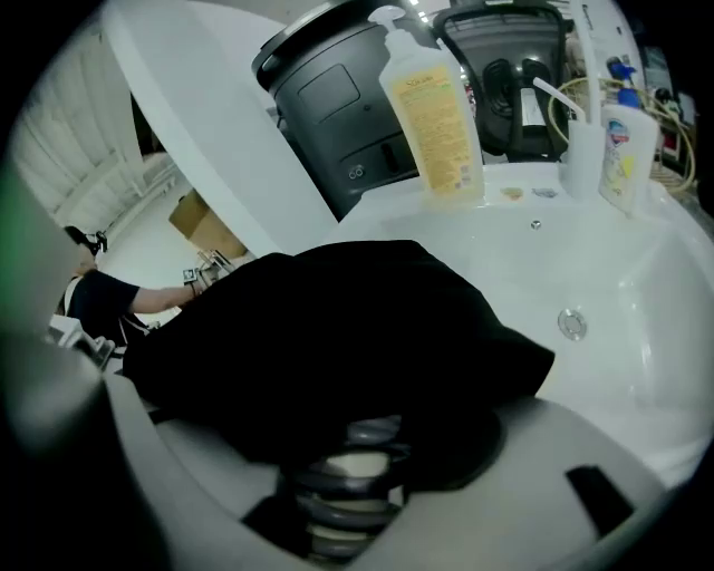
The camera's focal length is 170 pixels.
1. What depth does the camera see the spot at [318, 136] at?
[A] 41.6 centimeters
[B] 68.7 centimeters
[A]
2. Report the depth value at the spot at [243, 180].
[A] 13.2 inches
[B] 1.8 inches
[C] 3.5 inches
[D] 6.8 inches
[A]
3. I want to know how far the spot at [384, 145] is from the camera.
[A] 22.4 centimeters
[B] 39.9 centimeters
[B]
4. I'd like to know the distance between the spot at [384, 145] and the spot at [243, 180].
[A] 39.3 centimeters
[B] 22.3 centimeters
[A]
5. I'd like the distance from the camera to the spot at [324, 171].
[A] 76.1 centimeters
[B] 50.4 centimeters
[B]
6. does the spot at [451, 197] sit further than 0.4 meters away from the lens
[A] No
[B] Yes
[A]
